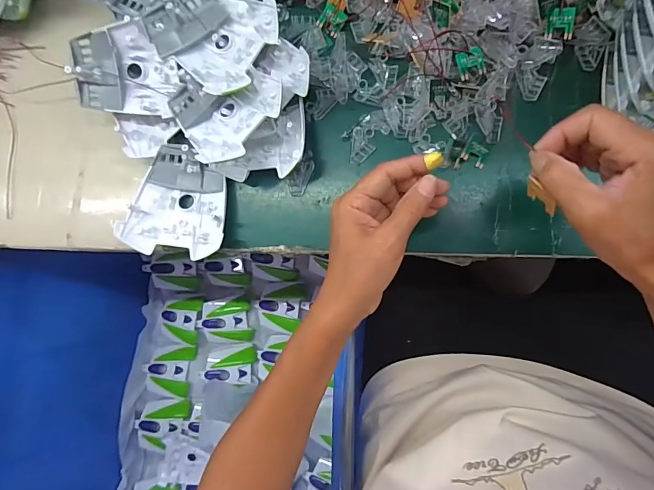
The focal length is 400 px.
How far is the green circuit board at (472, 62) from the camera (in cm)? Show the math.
Edges: (457, 68), (485, 58)
Real span ≈ 2.9 cm
Span in the image = √((485 - 457)² + (68 - 58)²) = 30 px
Depth = focal length × real span / span in the image = 400 × 2.9 / 30 = 38.7 cm
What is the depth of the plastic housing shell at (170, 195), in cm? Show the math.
Edges: (190, 148), (131, 248)
Real span ≈ 11.6 cm
Span in the image = √((190 - 131)² + (248 - 148)²) = 116 px
Depth = focal length × real span / span in the image = 400 × 11.6 / 116 = 40.0 cm
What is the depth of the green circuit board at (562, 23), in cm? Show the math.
Edges: (563, 7), (563, 40)
Real span ≈ 3.0 cm
Span in the image = 40 - 7 = 33 px
Depth = focal length × real span / span in the image = 400 × 3.0 / 33 = 36.4 cm
